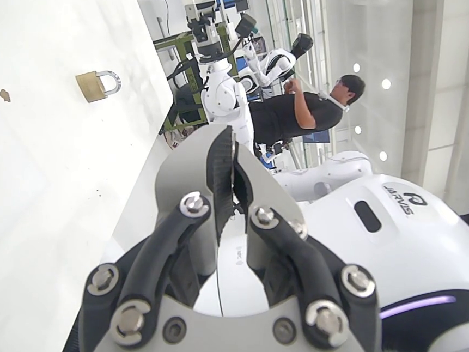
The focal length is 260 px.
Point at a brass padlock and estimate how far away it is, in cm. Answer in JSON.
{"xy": [89, 82], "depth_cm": 40.1}
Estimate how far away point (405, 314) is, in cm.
32.9
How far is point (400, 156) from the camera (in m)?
4.79
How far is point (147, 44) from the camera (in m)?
0.72
